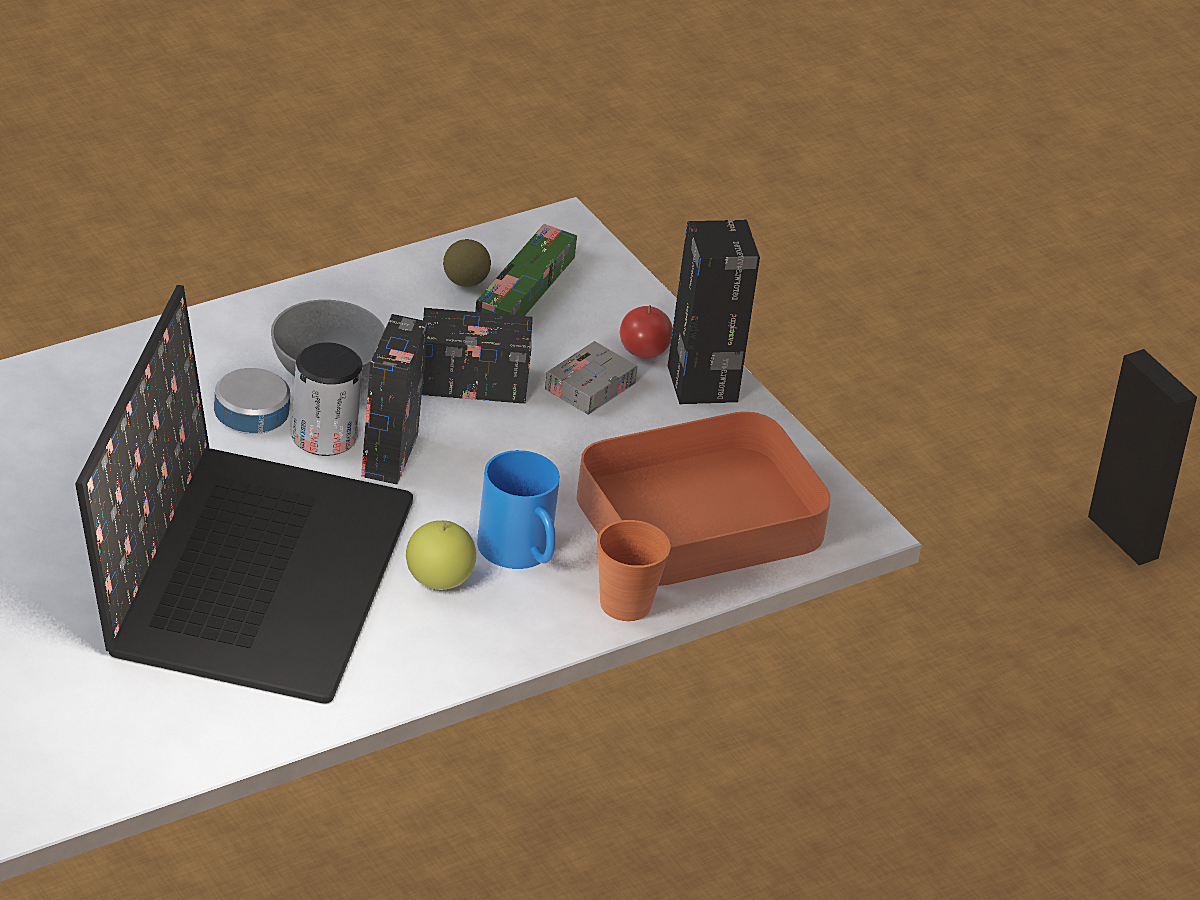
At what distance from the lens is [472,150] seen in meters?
6.747

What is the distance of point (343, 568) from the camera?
14.792 feet

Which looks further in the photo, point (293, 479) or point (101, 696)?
point (293, 479)

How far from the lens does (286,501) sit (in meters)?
4.588

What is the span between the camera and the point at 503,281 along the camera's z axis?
4907 mm

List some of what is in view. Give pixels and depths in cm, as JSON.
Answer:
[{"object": "can", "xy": [252, 400], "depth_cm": 468.4}, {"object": "box", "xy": [591, 377], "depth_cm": 479.2}]

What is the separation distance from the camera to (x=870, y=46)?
710.8 centimetres

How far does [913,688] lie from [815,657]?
0.476ft

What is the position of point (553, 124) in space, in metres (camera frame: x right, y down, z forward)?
(-0.076, -0.534, 6.829)

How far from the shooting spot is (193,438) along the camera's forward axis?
458.8 centimetres

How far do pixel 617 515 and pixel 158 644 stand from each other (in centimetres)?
53.1

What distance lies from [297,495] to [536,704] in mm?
1190

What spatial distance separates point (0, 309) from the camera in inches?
247.84

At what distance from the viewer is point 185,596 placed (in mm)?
4446

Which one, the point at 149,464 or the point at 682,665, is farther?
the point at 682,665

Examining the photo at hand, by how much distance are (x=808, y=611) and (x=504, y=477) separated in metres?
1.432

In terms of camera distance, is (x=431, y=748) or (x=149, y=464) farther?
(x=431, y=748)

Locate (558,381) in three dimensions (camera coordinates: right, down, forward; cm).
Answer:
(-4.8, -7.9, 478.7)
